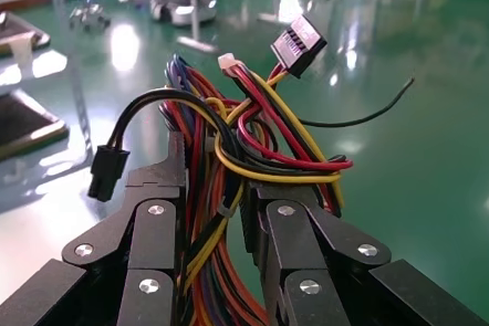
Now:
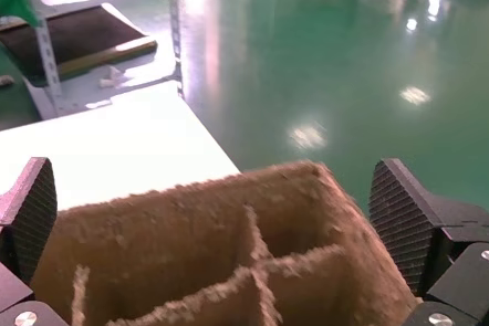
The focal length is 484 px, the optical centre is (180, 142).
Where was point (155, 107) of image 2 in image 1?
[46, 215]
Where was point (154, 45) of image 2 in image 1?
[65, 132]
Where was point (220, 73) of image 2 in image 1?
[147, 149]
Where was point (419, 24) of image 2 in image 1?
[340, 79]
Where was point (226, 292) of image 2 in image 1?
out of view
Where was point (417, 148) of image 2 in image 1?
[352, 208]
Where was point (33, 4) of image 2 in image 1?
out of view
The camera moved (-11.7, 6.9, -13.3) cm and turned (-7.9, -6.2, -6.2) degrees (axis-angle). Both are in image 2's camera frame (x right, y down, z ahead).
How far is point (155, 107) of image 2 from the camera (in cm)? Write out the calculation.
In image 1: (46, 215)
Lens distortion: small
Without the rotation = (46, 215) rotated by (7.9, 6.2, 6.2) degrees = (99, 135)
Shift in x = 99 - 155 = -56 px
Pixels from centre = 99 - 180 = -81 px
Depth = (focal length · move right - pixels from centre · move ahead) / shift = (484 · (-11.7) - (-81) · (-13.3)) / (-56) = (-5662.8 - 1077.3) / (-56) = -6740.1 / (-56) = 120.4 cm
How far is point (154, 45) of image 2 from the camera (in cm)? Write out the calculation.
In image 1: (65, 132)
Lens distortion: small
Without the rotation = (65, 132) rotated by (7.9, 6.2, 6.2) degrees = (123, 56)
Shift in x = 123 - 154 = -31 px
Pixels from centre = 123 - 180 = -57 px
Depth = (focal length · move right - pixels from centre · move ahead) / shift = (484 · (-11.7) - (-57) · (-13.3)) / (-31) = (-5662.8 - 758.1) / (-31) = -6420.9 / (-31) = 207.1 cm
